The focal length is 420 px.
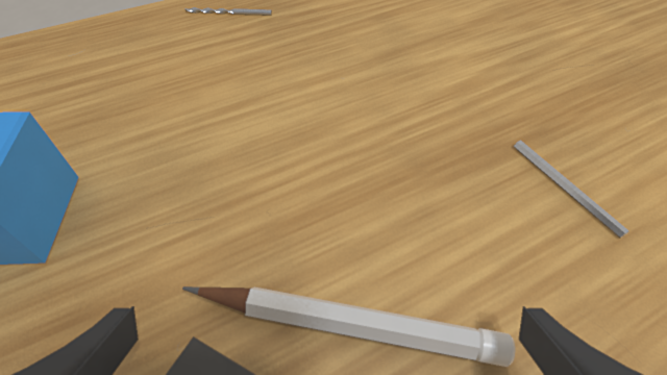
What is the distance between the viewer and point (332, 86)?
206mm

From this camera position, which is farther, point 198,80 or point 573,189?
point 198,80

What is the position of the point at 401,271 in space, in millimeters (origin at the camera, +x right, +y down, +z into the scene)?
(24, 30, 148)

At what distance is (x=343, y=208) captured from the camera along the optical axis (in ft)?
0.536

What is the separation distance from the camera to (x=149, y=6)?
0.800 ft

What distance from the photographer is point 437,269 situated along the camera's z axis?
5.87 inches

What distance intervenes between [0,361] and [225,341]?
67mm

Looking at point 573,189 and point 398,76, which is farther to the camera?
point 398,76

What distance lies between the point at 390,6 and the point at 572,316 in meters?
0.193

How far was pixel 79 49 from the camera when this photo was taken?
8.60 inches

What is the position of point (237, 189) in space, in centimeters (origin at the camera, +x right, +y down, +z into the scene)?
(-3.9, 0.1, 16.8)

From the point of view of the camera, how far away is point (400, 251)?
15.3cm

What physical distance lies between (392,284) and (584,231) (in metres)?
0.079

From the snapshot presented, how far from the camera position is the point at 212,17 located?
0.239 m

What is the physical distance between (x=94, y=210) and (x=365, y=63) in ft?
0.470

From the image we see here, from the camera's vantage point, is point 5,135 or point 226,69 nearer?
point 5,135

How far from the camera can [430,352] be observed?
0.132 meters
